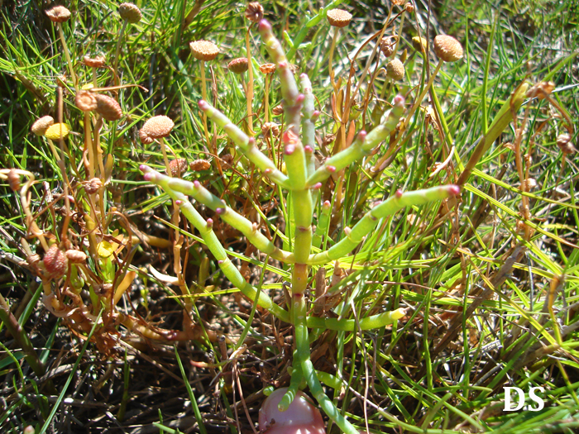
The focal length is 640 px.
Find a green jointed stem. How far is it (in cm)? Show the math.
Pixel: (217, 249)
Edges: (143, 164), (287, 321)
Span in the image = sqrt((287 - 143)**2 + (321 - 164)**2) = 213 px
True span ~ 6.0 cm
Distance = focal length * true span / span in the image = 640 * 6.0 / 213 = 18.0 cm
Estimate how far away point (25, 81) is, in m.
0.244
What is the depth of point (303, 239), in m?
0.174
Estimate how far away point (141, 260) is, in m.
0.254
